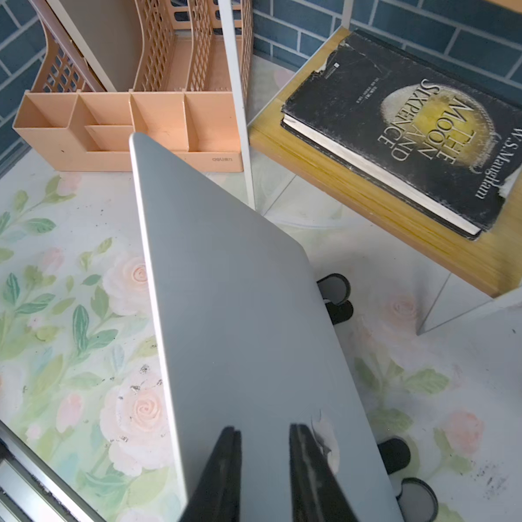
length of the dark-covered book @ 420,131	0.209 m
